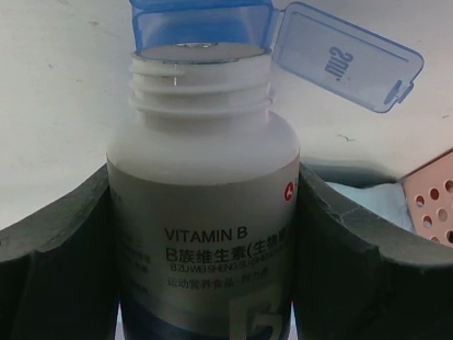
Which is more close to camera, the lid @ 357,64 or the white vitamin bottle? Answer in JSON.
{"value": "white vitamin bottle"}
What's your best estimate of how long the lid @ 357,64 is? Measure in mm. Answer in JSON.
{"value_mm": 39}
